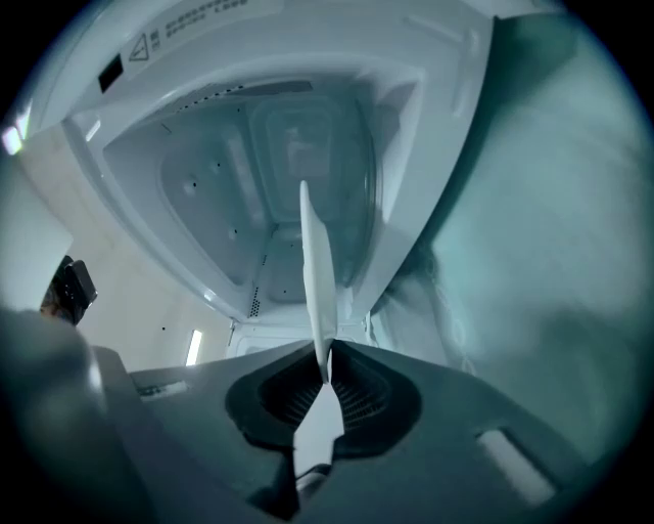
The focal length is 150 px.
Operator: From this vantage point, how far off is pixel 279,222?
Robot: 37.8 centimeters
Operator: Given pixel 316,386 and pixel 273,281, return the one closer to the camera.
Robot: pixel 316,386
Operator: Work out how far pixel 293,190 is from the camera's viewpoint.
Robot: 32.4 centimeters
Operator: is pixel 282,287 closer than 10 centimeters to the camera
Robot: no
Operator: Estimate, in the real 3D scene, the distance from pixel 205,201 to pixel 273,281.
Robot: 17.9 centimeters
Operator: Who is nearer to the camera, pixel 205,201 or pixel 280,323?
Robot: pixel 205,201
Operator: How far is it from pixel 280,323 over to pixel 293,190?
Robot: 27.6 centimeters
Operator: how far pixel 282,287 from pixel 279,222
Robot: 18.2 centimeters
